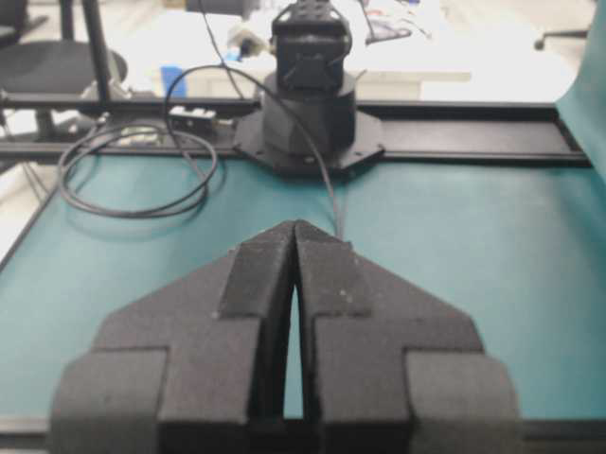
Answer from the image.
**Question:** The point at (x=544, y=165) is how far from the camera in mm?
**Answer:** It's roughly 623 millimeters from the lens.

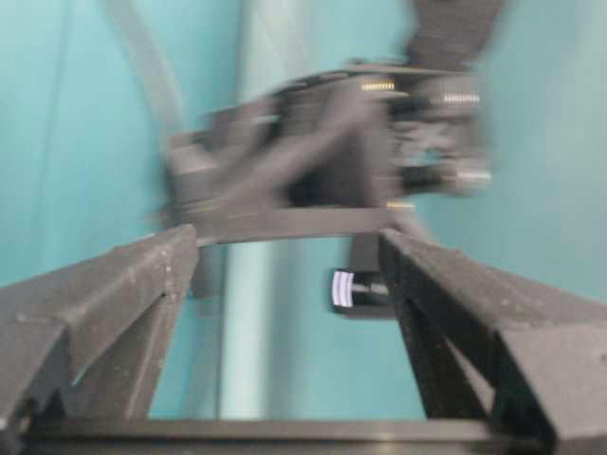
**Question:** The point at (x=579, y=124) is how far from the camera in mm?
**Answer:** It's roughly 671 millimeters from the lens.

